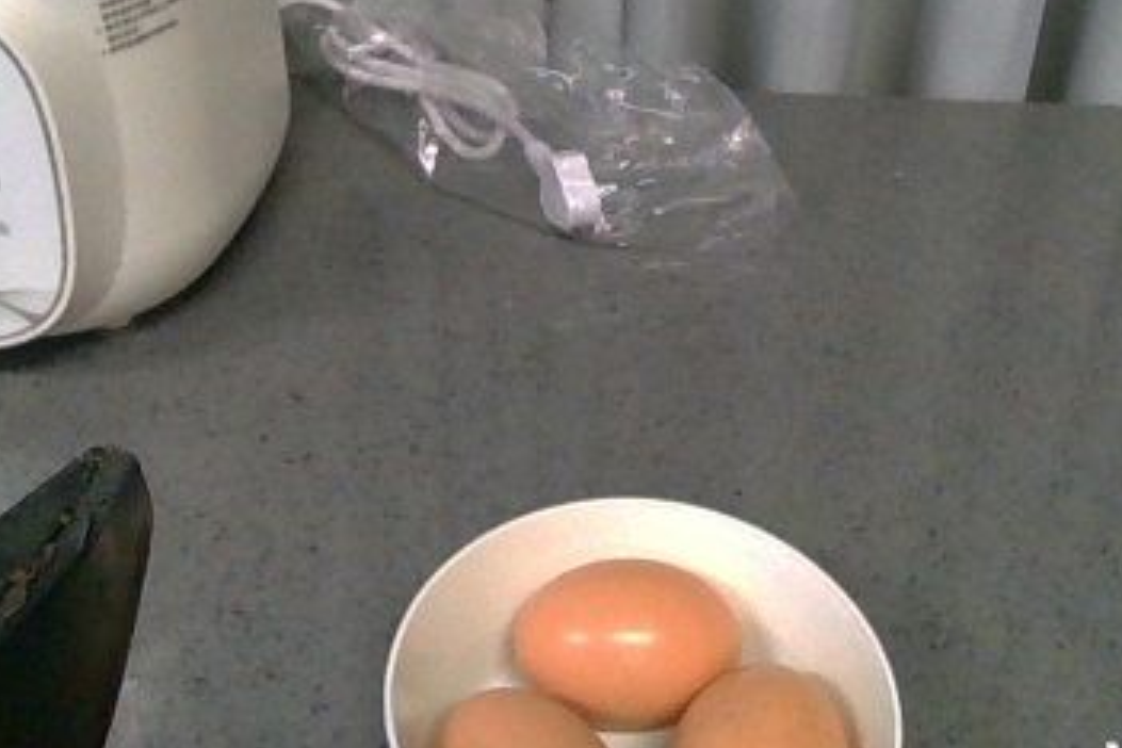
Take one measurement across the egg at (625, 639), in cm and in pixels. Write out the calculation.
Actual size: about 4.3 cm
Edges: (566, 573), (683, 704)
Size in pixels = sqrt((683 - 566)^2 + (704 - 573)^2) = 176 px
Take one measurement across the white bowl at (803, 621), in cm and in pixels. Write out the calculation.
Actual size: about 11.6 cm
Edges: (385, 727), (899, 727)
Size in pixels = 899 - 385 = 514 px
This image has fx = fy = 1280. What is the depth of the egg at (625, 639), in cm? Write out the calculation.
Distance = focal length * actual size / size in pixels = 1280 * 4.3 / 176 = 31.3 cm
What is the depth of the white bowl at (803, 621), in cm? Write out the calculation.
Distance = focal length * actual size / size in pixels = 1280 * 11.6 / 514 = 28.9 cm
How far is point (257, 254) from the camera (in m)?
0.529
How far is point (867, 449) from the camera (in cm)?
43.1
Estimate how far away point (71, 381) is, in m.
0.454
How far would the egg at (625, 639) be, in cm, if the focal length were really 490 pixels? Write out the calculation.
Distance = focal length * actual size / size in pixels = 490 * 4.3 / 176 = 12.0 cm
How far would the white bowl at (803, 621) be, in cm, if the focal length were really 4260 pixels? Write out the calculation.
Distance = focal length * actual size / size in pixels = 4260 * 11.6 / 514 = 96.1 cm
